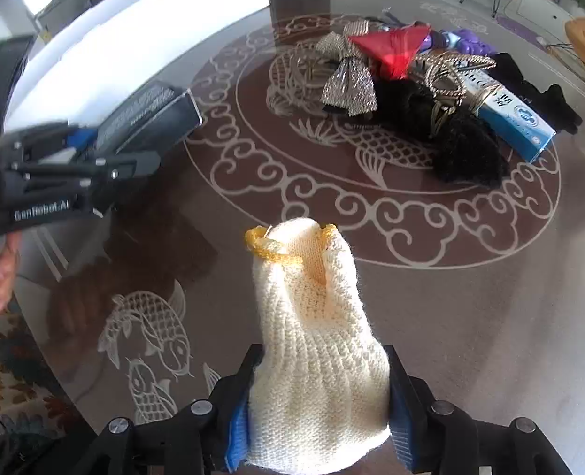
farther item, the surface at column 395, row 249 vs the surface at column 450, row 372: The surface at column 395, row 249.
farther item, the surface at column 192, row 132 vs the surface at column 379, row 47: The surface at column 192, row 132.
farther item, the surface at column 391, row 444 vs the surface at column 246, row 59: The surface at column 246, row 59.
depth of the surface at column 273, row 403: 0.081 m.
